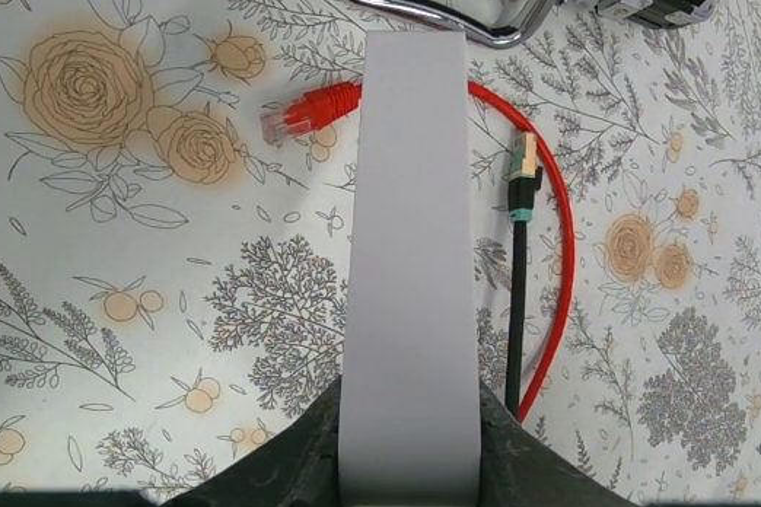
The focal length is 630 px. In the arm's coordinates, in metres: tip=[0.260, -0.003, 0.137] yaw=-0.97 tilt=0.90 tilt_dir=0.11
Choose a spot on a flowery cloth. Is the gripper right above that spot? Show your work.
Flowery cloth: pixel (73, 251)
Spot straight below the gripper: (257, 325)
Offset right in the picture ≈ -0.066 m
Offset up in the picture ≈ 0.032 m
Picture right, in the arm's axes = (cos(yaw), sin(yaw)) = (cos(-0.97), sin(-0.97)) = (0.565, -0.825)
Picture up, in the arm's axes = (-sin(yaw), cos(yaw)) = (0.825, 0.565)
Move = offset right · picture right + offset up · picture up = -0.066 · (0.565, -0.825) + 0.032 · (0.825, 0.565) = (-0.011, 0.073) m
New position = tip + move = (0.260, -0.003) + (-0.011, 0.073) = (0.249, 0.070) m
Length of the move = √((-0.011)² + 0.073²) = 0.074 m
Lined up (within 0.02 m)? 0.074 ≥ 0.02, so no
